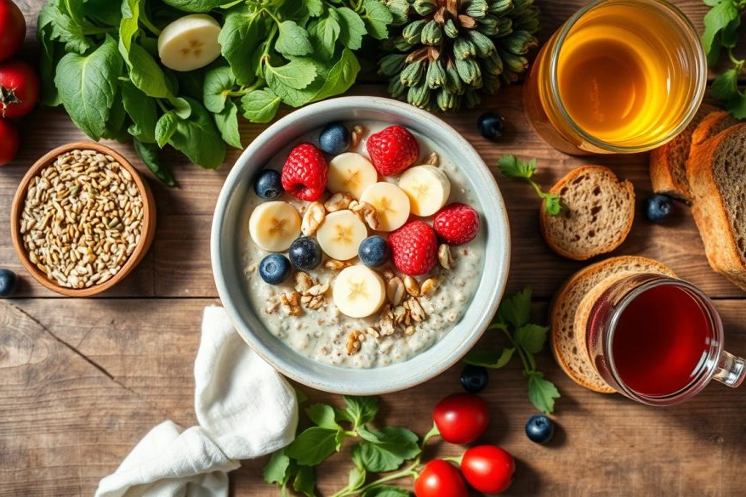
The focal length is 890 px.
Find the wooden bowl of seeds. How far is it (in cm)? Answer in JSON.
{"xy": [81, 218], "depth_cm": 49.2}
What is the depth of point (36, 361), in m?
0.515
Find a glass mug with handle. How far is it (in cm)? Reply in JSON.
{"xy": [657, 340], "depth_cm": 47.6}
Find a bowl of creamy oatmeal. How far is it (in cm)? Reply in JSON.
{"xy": [360, 245], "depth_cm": 45.9}
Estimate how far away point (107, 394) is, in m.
0.515
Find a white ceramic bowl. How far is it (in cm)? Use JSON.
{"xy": [236, 277], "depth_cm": 47.0}
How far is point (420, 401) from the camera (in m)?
0.514
